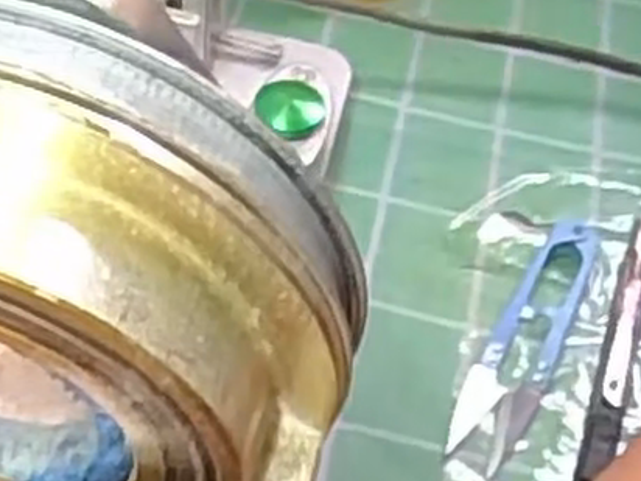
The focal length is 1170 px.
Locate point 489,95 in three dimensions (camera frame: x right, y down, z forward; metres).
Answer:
(0.069, -0.059, 0.479)

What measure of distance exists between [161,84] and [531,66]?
1.064 ft

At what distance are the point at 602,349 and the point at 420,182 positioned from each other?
9.0cm

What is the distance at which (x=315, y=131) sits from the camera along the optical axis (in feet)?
1.26

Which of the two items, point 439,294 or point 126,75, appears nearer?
point 126,75

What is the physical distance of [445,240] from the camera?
42.4cm

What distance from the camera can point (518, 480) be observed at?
36.9 cm

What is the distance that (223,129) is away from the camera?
0.18 metres

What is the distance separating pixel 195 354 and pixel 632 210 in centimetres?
30.1

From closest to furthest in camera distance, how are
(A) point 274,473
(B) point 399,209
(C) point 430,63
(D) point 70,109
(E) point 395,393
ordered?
(D) point 70,109 → (A) point 274,473 → (E) point 395,393 → (B) point 399,209 → (C) point 430,63

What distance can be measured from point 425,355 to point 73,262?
237 millimetres

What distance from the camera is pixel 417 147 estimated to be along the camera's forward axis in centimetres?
44.8

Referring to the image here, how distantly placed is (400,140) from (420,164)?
0.041 ft

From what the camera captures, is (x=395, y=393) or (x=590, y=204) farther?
(x=590, y=204)

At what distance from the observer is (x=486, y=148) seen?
45.5 cm

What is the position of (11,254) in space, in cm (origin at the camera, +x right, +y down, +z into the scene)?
(-4.4, 0.2, 16.5)

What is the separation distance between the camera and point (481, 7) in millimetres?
505

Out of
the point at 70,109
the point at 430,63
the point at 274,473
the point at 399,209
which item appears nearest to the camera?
the point at 70,109

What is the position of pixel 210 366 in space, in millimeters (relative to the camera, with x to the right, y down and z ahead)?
(-17, 20, 182)

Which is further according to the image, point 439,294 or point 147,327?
point 439,294

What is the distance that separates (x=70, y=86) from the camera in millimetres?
168

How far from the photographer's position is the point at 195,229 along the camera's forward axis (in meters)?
0.18

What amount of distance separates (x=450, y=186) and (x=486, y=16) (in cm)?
10.2
